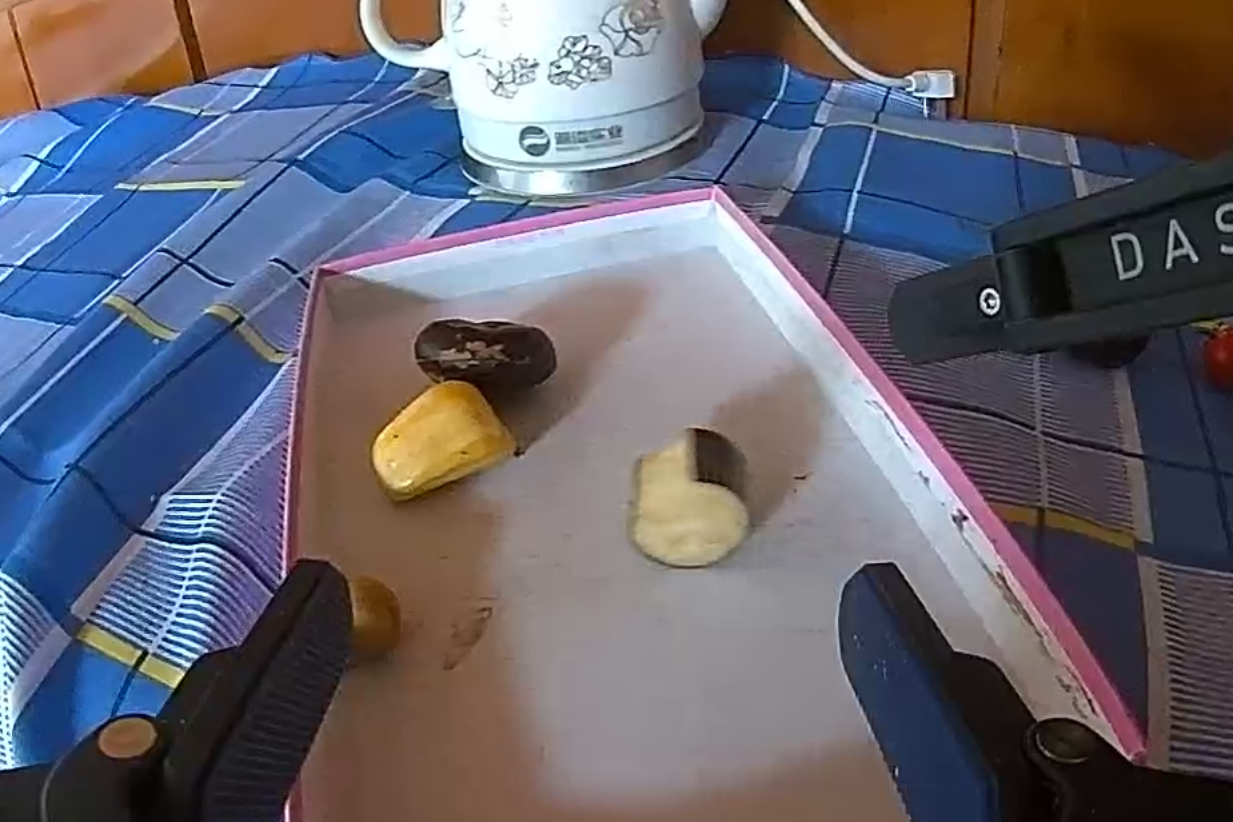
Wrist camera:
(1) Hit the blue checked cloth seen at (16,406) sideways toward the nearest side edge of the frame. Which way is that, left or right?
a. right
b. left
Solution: b
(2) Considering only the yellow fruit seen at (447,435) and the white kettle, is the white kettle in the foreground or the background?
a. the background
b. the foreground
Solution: a
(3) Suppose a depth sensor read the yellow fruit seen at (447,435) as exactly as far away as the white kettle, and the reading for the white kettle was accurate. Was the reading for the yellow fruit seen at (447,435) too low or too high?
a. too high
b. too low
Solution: a
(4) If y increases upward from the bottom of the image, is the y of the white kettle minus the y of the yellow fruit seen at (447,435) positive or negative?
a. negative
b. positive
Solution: b
